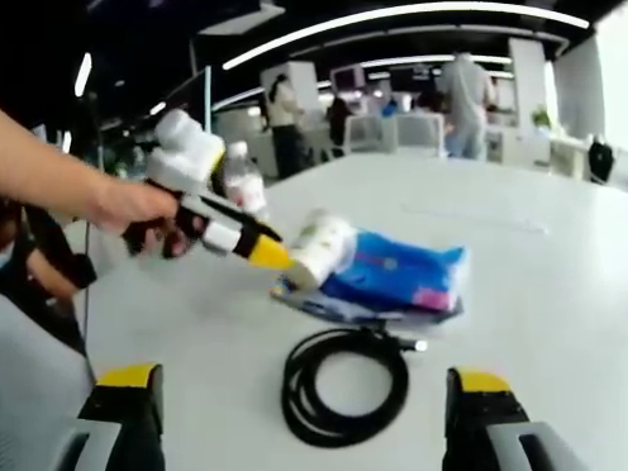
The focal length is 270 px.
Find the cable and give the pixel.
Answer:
(345, 385)

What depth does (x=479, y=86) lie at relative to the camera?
1.91m

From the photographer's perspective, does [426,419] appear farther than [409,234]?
No

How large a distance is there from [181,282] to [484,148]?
285.7cm

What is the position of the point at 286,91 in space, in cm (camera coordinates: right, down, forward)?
(-34.1, -194.2, 323.6)

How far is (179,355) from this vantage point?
0.24 metres

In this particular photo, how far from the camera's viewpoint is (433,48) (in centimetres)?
398.0

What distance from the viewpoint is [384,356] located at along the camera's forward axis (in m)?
0.21

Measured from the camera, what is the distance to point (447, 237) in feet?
1.29

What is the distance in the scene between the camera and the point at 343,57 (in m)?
4.74

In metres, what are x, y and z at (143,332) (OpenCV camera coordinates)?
(-0.220, 0.123, 0.280)

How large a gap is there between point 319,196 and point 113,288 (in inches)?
19.96

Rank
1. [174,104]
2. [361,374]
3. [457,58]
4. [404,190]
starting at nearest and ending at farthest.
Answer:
[361,374], [404,190], [174,104], [457,58]

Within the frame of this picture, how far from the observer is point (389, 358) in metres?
0.21

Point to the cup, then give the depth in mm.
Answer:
(320, 247), 297 mm

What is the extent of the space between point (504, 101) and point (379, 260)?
5775 mm

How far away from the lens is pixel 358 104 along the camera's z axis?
321.0 cm

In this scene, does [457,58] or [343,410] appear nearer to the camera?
[343,410]

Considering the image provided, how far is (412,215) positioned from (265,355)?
1.215ft
